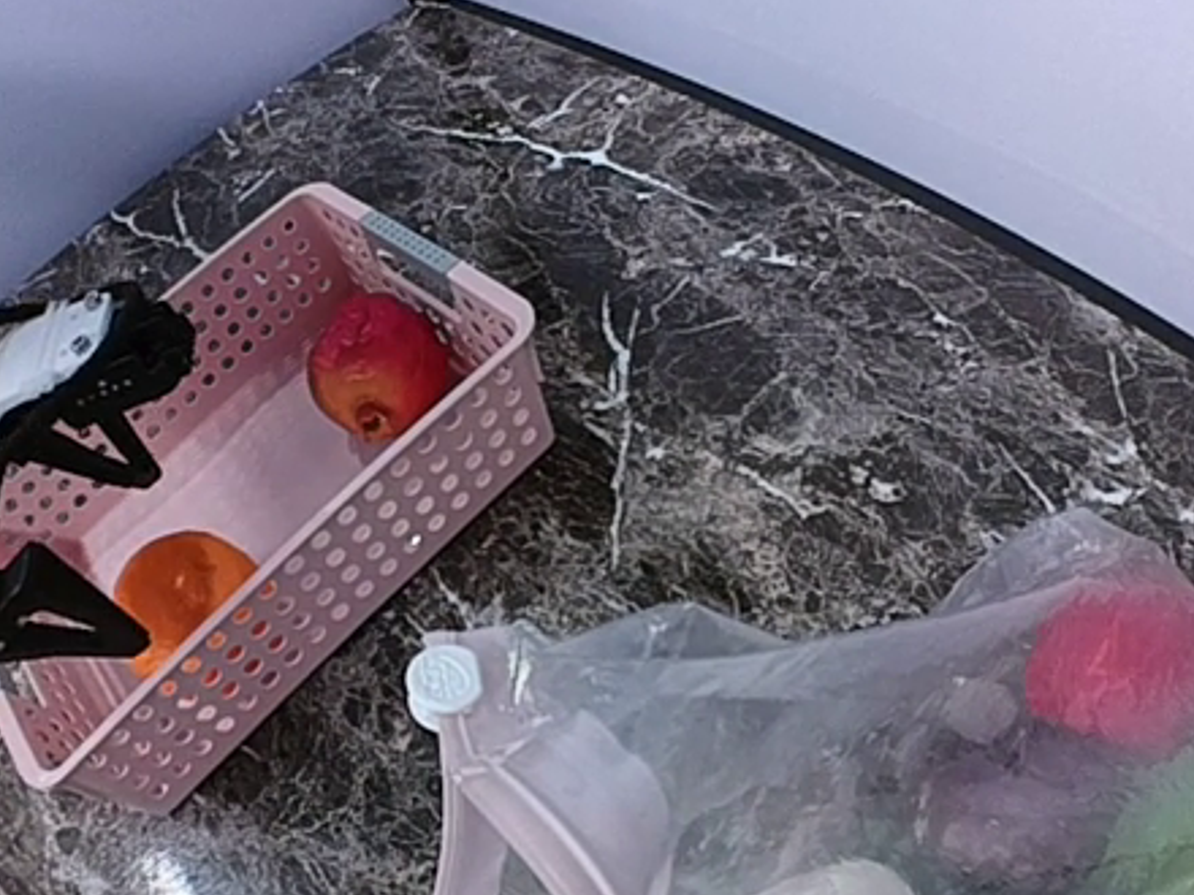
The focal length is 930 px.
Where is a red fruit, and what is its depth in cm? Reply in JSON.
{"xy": [381, 362], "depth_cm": 42.8}
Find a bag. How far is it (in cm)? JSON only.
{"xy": [986, 858], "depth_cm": 29.9}
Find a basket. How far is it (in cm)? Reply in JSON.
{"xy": [340, 516], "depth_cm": 35.9}
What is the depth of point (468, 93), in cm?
65.2
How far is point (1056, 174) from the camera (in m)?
0.446
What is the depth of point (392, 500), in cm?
38.0
